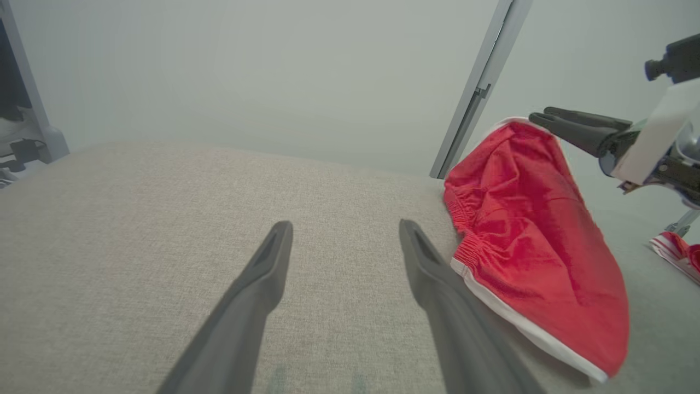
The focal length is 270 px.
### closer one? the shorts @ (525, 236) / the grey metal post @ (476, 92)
the shorts

